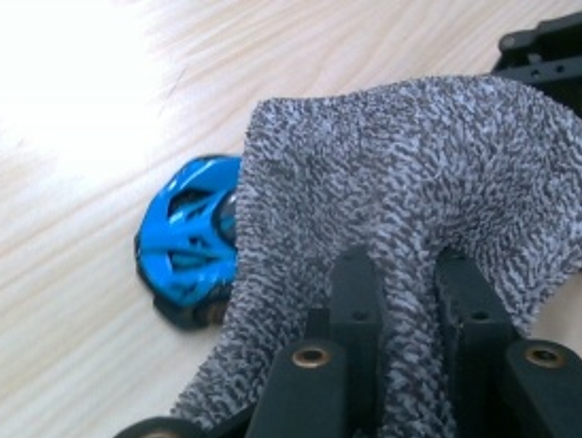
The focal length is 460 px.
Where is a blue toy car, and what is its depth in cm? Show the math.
Position in the image: (187, 230)
Opposite edges: (182, 328), (189, 162)
Size in the image = √((189 − 182)² + (328 − 162)²) = 166 px
Actual size ≈ 6.8 cm
Depth = focal length × actual size / size in the image = 460 × 6.8 / 166 = 18.8 cm
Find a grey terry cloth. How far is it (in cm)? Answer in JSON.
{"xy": [415, 166], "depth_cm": 9.6}
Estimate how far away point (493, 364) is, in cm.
7.4
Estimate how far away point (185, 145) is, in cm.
22.7
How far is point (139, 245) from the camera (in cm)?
17.6
